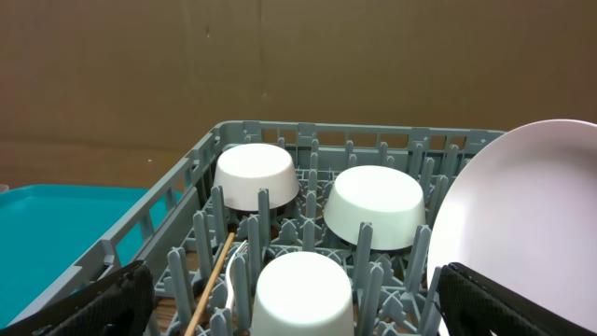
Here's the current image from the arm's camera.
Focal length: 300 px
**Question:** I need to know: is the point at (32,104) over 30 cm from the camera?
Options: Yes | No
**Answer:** Yes

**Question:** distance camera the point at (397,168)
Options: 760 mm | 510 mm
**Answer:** 510 mm

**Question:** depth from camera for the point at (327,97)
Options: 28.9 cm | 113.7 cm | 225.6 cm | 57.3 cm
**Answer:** 57.3 cm

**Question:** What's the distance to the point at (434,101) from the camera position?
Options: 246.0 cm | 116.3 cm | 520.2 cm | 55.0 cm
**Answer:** 55.0 cm

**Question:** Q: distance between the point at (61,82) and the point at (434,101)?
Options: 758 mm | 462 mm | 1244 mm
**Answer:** 758 mm

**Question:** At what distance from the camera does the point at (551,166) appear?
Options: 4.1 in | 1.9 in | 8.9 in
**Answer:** 8.9 in

